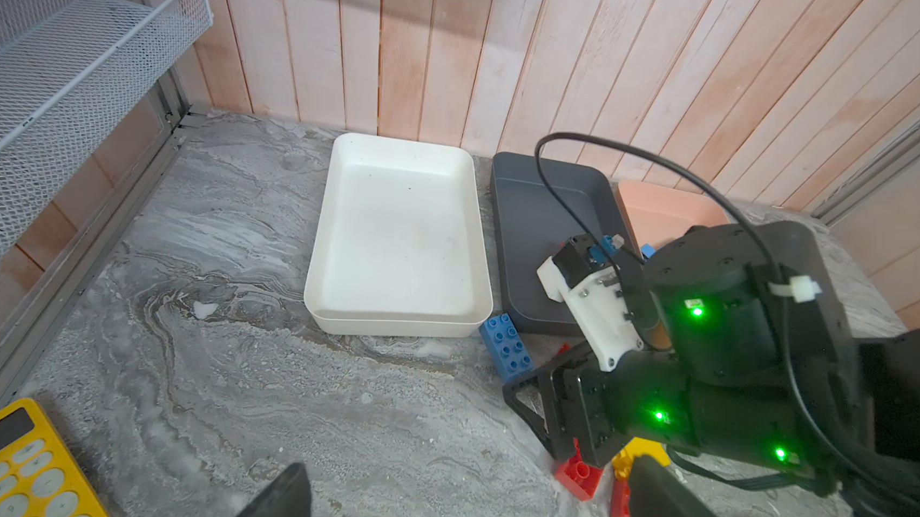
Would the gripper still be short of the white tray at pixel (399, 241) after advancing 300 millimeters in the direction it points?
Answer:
yes
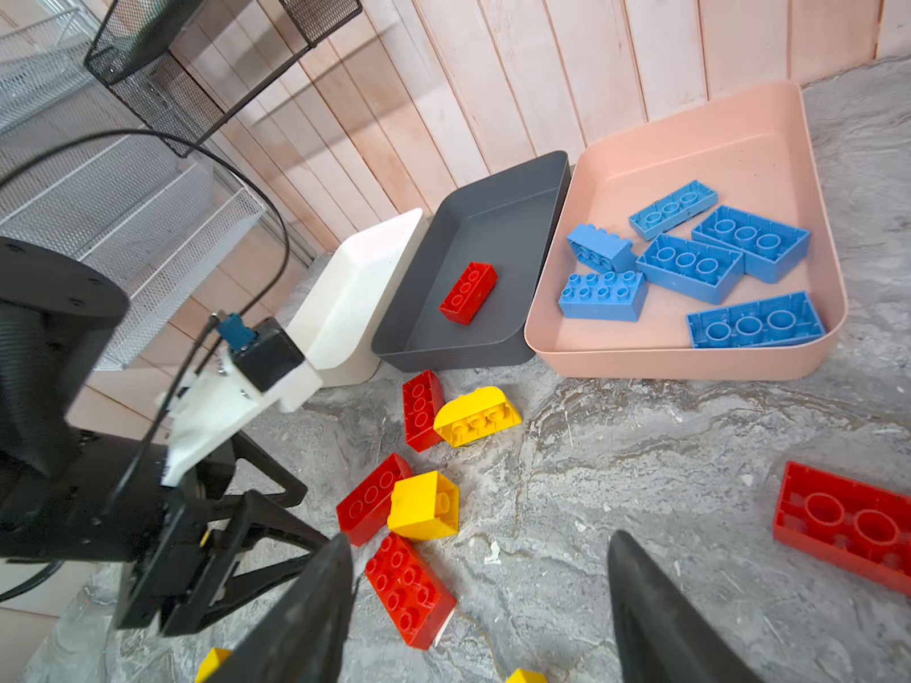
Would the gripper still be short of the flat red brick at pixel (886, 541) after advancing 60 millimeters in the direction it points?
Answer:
no
